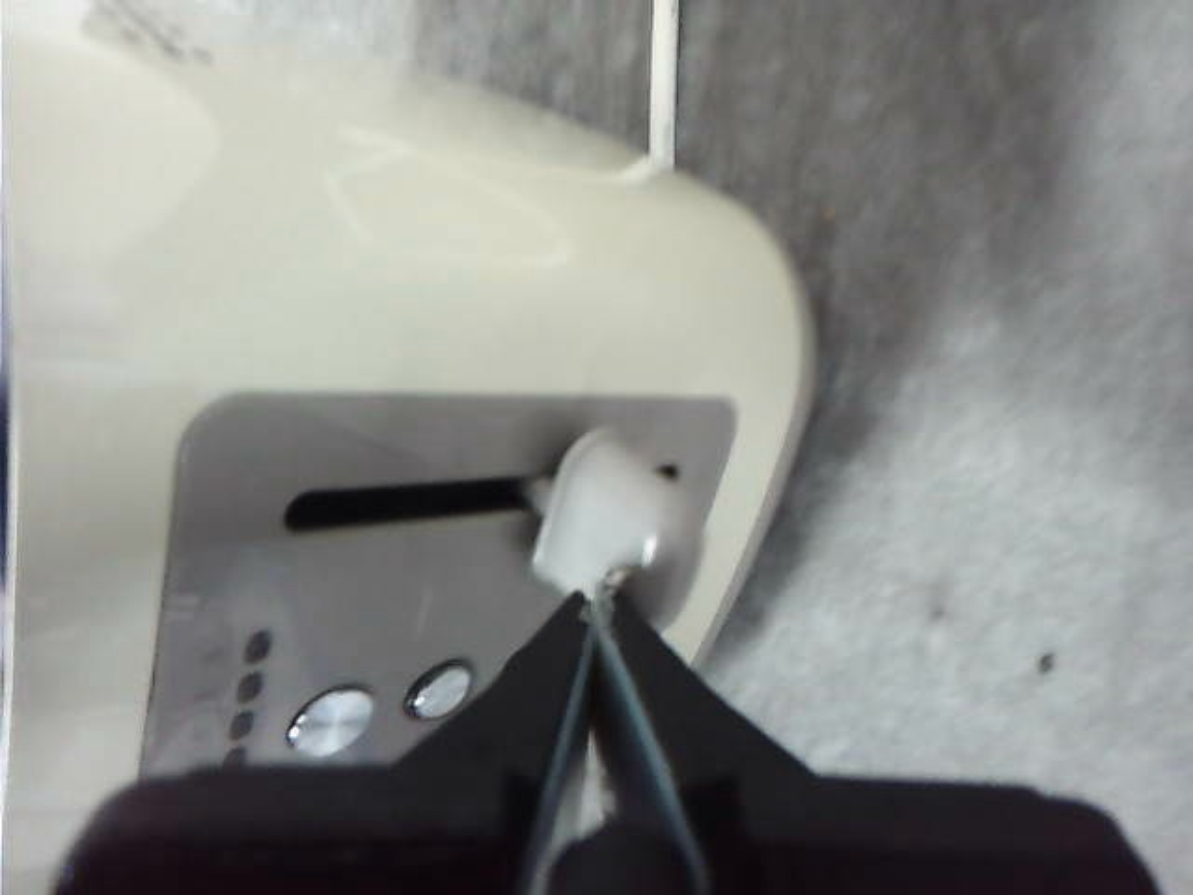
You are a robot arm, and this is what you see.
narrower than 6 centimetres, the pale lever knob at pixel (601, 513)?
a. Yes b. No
a.
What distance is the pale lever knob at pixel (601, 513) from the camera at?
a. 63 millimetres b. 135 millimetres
b.
